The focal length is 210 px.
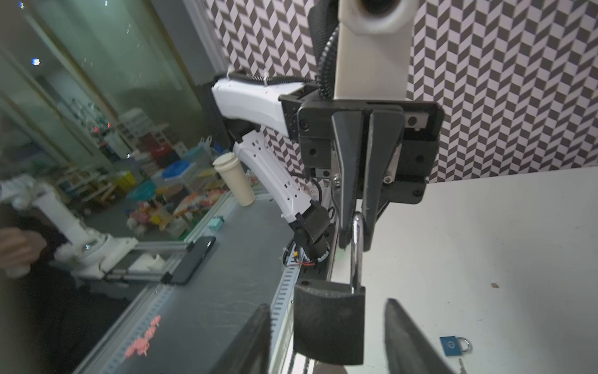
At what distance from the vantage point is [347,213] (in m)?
0.103

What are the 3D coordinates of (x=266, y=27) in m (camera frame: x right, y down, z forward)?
(-0.152, -0.436, 0.562)

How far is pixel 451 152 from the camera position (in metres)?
0.661

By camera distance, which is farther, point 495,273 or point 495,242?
point 495,242

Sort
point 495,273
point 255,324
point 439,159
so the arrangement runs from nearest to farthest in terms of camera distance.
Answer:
1. point 255,324
2. point 495,273
3. point 439,159

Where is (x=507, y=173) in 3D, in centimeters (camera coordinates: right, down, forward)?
(58.6, -8.0, 66.2)

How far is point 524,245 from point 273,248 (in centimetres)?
60.1

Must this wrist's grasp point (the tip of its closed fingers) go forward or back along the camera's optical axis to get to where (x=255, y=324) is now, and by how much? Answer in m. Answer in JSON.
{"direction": "back", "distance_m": 0.018}

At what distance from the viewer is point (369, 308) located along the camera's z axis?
16.55 inches

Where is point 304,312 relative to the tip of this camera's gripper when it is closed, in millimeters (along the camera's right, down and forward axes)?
(-7, -7, -8)

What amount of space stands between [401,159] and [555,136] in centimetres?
72.9

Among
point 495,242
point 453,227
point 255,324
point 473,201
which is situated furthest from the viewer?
point 473,201

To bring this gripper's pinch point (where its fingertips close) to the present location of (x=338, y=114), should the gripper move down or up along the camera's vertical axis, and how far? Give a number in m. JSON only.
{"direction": "up", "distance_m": 0.101}

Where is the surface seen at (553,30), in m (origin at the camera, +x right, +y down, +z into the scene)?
(0.506, -0.354, 0.458)

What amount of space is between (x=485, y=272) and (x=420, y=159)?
0.390 meters

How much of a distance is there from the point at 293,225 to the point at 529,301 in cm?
45.4

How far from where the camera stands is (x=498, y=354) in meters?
0.320

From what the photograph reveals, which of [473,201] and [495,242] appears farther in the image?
[473,201]

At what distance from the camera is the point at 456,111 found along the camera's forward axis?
0.590m

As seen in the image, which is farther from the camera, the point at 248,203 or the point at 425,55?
the point at 248,203

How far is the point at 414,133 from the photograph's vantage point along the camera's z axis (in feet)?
0.514

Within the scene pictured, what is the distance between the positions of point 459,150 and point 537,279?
39.1cm

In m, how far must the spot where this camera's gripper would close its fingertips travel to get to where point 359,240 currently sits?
0.037

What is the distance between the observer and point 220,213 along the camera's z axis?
33.66 inches

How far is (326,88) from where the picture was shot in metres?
0.165

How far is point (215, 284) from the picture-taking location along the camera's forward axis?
22.64 inches

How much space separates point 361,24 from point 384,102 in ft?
0.152
